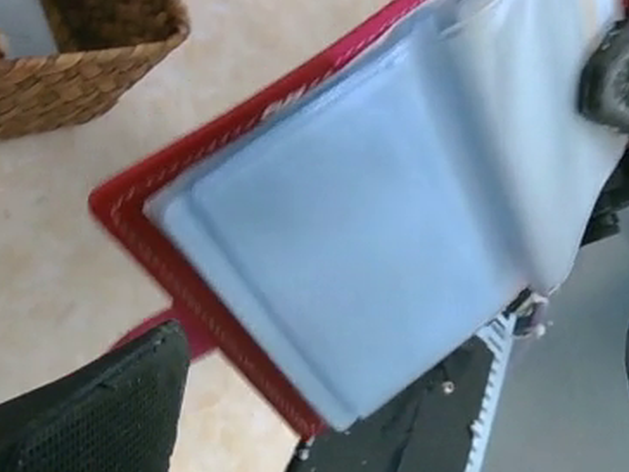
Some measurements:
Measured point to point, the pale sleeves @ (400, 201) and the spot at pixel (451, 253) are 2.5 centimetres apart.
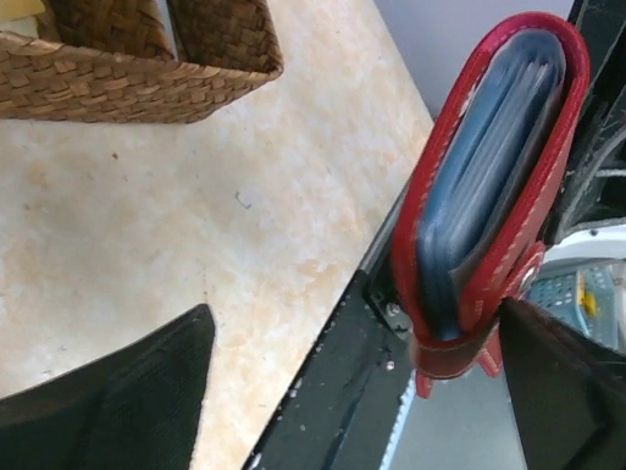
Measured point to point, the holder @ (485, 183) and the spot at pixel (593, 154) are 9.1 centimetres apart.
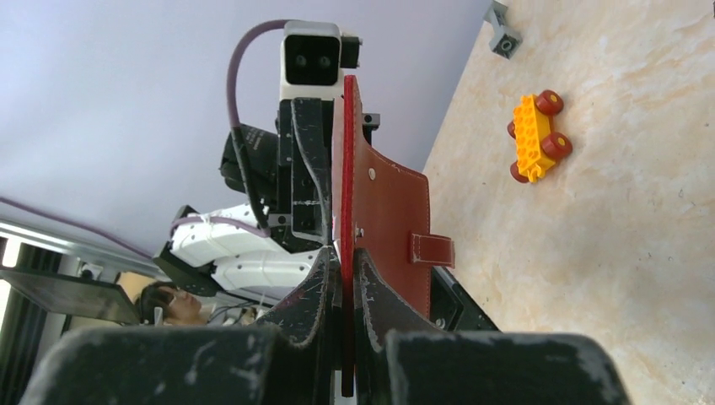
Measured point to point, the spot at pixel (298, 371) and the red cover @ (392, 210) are 14.5 centimetres apart.
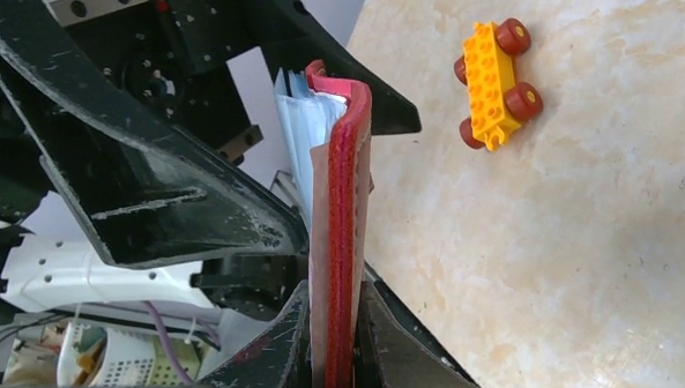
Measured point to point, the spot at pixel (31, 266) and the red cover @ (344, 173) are 46.0 centimetres apart.
